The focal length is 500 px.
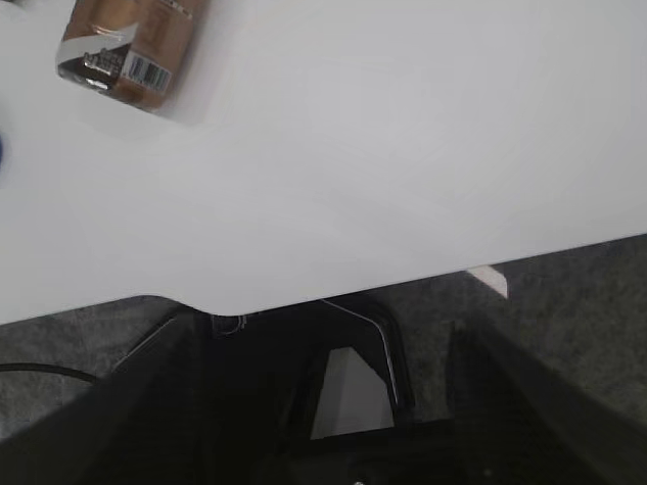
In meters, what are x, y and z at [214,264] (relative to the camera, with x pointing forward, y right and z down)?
(0.307, -0.067, 0.014)

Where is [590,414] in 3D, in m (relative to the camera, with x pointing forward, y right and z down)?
(0.078, 0.041, 0.026)

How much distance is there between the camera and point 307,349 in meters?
0.862

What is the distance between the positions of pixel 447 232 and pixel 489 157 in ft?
0.157

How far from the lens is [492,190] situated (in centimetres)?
28.2

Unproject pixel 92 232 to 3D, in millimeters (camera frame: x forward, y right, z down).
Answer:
(316, -144, -7)

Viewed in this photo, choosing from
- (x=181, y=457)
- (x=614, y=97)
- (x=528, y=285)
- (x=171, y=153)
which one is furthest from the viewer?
(x=528, y=285)

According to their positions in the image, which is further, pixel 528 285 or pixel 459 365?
pixel 528 285

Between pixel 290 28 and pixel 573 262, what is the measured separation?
93.6 centimetres

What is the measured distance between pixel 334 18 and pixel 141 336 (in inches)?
39.27

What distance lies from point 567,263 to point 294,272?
35.73 inches

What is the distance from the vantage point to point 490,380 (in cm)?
9.5

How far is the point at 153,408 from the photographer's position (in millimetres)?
92

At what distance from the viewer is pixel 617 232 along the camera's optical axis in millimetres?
276

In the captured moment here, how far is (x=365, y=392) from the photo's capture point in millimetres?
875

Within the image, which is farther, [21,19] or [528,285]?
[528,285]

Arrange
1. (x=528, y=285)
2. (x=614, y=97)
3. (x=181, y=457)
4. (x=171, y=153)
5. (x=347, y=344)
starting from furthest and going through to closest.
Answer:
(x=528, y=285), (x=347, y=344), (x=171, y=153), (x=614, y=97), (x=181, y=457)

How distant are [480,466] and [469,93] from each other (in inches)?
8.86

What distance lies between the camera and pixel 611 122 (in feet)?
0.891

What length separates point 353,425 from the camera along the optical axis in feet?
2.559

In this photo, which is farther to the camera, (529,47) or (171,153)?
(171,153)

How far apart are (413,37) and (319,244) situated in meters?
0.131

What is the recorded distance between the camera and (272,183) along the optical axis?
0.299 metres
